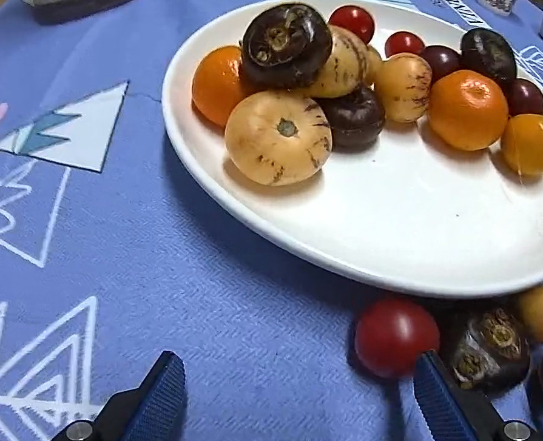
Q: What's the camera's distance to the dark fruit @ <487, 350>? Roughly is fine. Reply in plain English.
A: About 4 inches from the camera.
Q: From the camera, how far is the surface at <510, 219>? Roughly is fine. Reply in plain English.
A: 7 inches.
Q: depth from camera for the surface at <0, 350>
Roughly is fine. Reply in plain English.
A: Maybe 5 inches.
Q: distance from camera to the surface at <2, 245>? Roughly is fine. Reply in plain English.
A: About 6 inches.
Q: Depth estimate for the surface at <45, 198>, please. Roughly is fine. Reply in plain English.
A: Approximately 7 inches.
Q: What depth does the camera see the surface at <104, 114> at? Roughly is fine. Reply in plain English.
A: Around 9 inches.
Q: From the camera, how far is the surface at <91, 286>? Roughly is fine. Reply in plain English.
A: 6 inches or so.
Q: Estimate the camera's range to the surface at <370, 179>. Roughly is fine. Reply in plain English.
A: Close to 7 inches.
